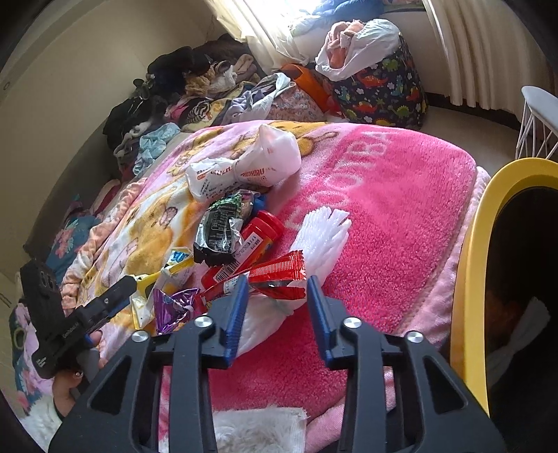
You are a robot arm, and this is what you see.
Measured from the camera, the point at (x=390, y=224) is 0.161m away.
The distance of the point at (x=144, y=121) from the point at (x=211, y=69) is about 0.649m.
The distance from the camera to the point at (x=144, y=121) comes out to 1.263m.
Relative to the camera, the point at (x=365, y=340) sits at a depth of 0.064m.
The estimated depth of the point at (x=161, y=241) from the camera is 0.303m.
Seen from the camera, the point at (x=192, y=98) lies at a depth of 1.331m.
The camera sees the point at (x=211, y=69) at a depth of 1.233m.
